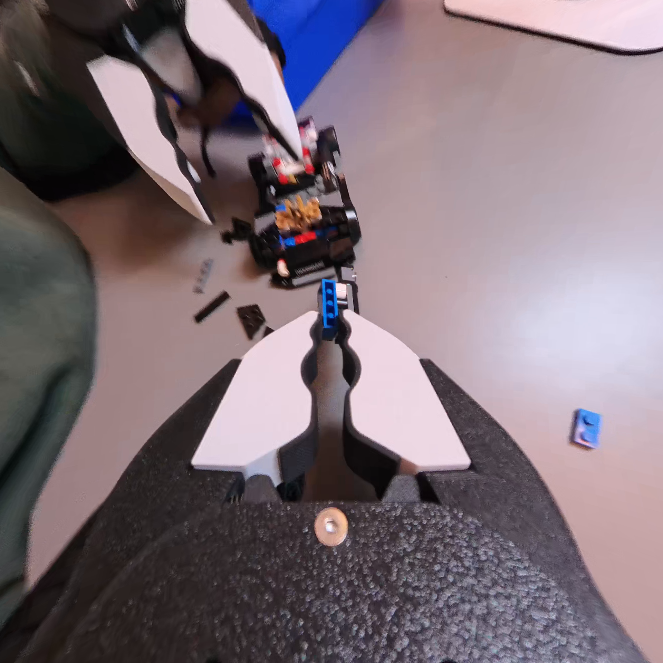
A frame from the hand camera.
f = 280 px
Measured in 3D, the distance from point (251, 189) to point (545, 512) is 0.297 meters.
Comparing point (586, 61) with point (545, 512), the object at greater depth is point (586, 61).
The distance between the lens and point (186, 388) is 0.197 meters.
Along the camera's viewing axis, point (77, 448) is 0.201 meters out.
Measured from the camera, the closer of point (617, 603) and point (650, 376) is point (617, 603).
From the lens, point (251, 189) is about 0.265 meters away.
